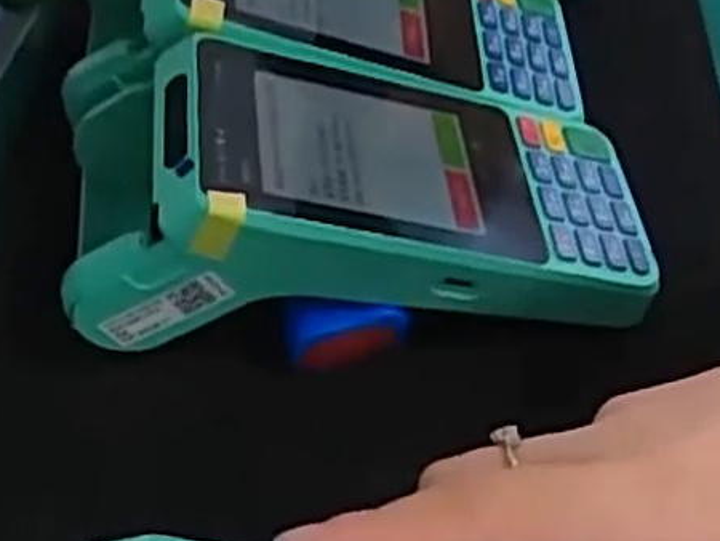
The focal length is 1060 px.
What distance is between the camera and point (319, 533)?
21.3 cm

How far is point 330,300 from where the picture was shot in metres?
0.298

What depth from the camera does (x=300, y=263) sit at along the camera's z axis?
28.6 centimetres

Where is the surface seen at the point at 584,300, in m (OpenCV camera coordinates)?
(0.065, 0.009, 0.313)

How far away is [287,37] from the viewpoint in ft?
1.073

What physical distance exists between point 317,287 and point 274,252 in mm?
18

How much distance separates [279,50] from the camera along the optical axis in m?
0.324

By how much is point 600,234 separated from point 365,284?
76 mm

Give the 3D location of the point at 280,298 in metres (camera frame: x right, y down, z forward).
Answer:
(-0.022, 0.008, 0.295)

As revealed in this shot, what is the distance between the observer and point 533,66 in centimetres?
37.0

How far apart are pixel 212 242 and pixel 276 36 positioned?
0.270 feet

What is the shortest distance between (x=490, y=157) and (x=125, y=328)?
122 millimetres

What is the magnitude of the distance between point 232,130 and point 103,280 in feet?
0.176

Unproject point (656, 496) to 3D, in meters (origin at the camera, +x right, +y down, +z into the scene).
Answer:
(0.057, 0.044, 0.203)

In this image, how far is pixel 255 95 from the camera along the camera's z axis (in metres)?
0.303

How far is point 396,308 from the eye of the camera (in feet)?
0.998

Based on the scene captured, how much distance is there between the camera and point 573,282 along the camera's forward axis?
12.14 inches
